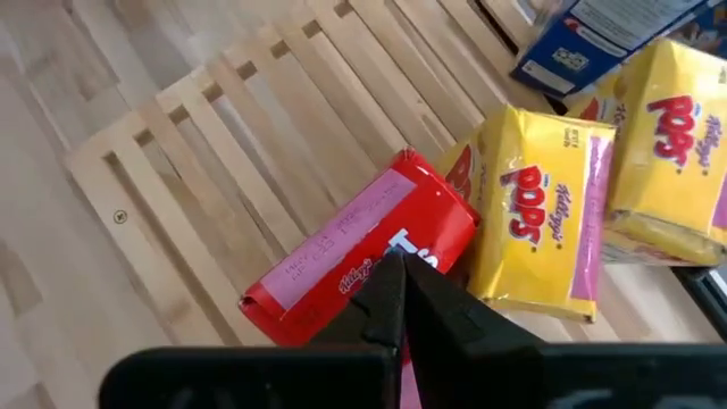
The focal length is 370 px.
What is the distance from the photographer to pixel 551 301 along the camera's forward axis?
10.8 centimetres

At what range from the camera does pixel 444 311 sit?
70 mm

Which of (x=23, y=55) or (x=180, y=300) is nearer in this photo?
(x=180, y=300)

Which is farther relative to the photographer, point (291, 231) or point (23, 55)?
point (23, 55)

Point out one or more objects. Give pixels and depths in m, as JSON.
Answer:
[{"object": "yellow boxes", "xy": [545, 222], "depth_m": 0.115}, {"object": "red boxes", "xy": [361, 260], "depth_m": 0.112}, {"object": "shelf", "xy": [217, 149], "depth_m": 0.246}]

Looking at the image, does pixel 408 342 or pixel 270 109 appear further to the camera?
pixel 270 109

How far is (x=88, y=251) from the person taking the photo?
15.61 inches

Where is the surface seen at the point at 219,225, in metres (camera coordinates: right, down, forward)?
(-0.097, 0.013, 0.240)

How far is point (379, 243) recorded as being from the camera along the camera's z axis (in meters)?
0.11

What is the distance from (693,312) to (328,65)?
0.47 metres

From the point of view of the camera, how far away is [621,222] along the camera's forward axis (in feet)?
0.41

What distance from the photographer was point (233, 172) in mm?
245

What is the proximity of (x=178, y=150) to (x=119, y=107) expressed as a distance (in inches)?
9.56

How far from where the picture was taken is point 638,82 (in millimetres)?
139

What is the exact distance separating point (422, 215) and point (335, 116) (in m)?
0.16

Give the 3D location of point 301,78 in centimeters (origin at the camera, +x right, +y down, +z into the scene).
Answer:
(-4.6, -8.7, 25.4)

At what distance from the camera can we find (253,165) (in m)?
0.25

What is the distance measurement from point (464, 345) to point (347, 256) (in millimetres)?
59
